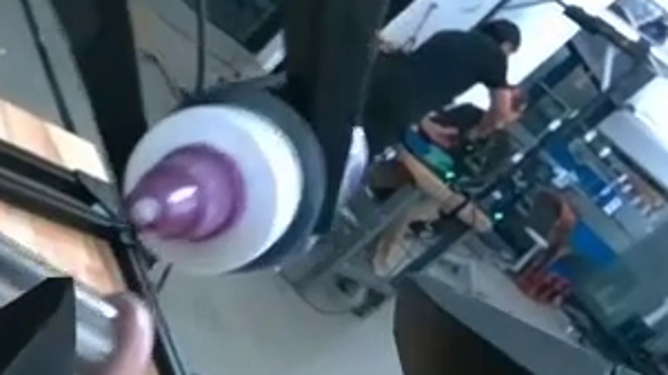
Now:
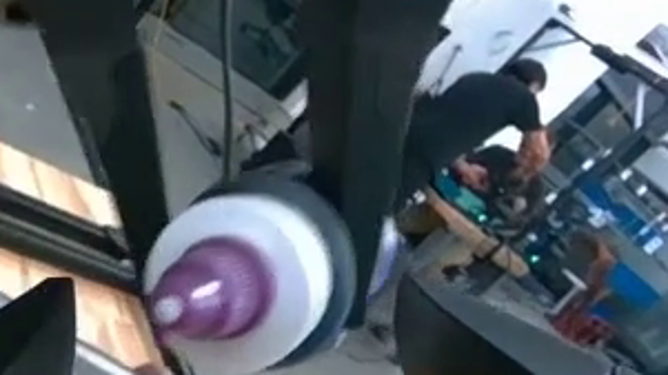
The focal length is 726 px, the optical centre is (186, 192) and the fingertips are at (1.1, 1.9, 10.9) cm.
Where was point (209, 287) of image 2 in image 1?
[185, 192]
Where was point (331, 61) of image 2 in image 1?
out of view
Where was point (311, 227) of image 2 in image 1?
[283, 137]
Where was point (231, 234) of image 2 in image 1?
[207, 142]
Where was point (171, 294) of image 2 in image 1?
[149, 195]
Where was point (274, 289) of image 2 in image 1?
[246, 194]
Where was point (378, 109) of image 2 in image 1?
[350, 18]
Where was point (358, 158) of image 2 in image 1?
[330, 67]
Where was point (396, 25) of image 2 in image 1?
out of view
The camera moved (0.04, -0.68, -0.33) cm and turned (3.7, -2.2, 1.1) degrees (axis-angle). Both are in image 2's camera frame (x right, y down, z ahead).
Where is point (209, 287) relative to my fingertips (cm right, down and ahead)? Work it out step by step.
In image 1: (185, 192)
Lens distortion: small
With the camera's turn undone = (185, 192) rotated by (-3.7, 2.2, -1.1) degrees = (213, 239)
Parallax in y = 239 - 287 = -48 px
Pixels from centre = 239 - 192 = 47 px
Depth = (focal length × move down - pixels from centre × move ahead) / parallax = (726 × (-0.68) - 47 × (-0.33)) / (-48) = (-493.68 - (-15.51)) / (-48) = -478.17 / (-48) = 10.0 cm
Right of the camera = (x - centre x) × depth / focal length = (209 - 186) × 10.0 / 726 = 0.3 cm
Down from the camera = (y - centre y) × depth / focal length = (287 - 192) × 10.0 / 726 = 1.3 cm
From the fingertips = (right, down, depth) - fingertips = (0.3, 1.3, 10.0) - (1.1, 1.9, 10.9) = (-0.8, -0.6, -0.9) cm
Would closing now pinch that exact spot? yes
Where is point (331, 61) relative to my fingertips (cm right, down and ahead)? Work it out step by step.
In image 1: out of view, so can't triangulate
Depth by eye ≈ 13.7 cm
Right of the camera = (x - centre x) × depth / focal length = (331 - 186) × 13.7 / 726 = 2.7 cm
Down from the camera = (y - centre y) × depth / focal length = (61 - 192) × 13.7 / 726 = -2.5 cm
From the fingertips = (right, down, depth) - fingertips = (2.7, -2.5, 13.7) - (1.1, 1.9, 10.9) = (1.6, -4.4, 2.8) cm
Would closing now pinch that exact spot? no
